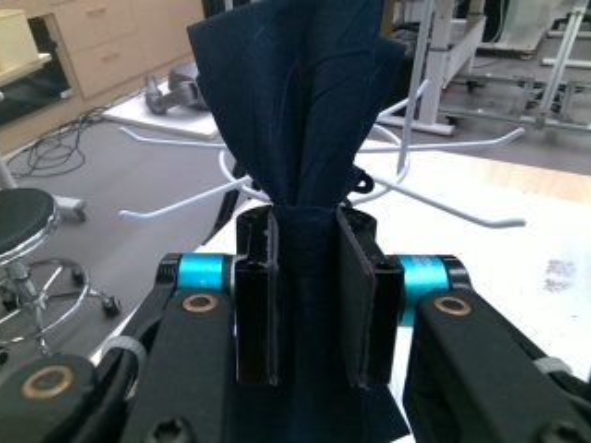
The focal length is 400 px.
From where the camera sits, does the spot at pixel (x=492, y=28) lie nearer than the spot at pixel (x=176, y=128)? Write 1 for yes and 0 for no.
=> 0
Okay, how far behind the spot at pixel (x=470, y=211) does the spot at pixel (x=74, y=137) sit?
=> 5.8 feet.
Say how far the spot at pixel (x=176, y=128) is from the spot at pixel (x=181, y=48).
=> 4.1 feet.
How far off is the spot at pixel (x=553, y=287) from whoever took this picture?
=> 1.3 feet.
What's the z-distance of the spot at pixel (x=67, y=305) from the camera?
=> 3.8 feet.
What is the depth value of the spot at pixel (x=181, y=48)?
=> 10.2 feet.
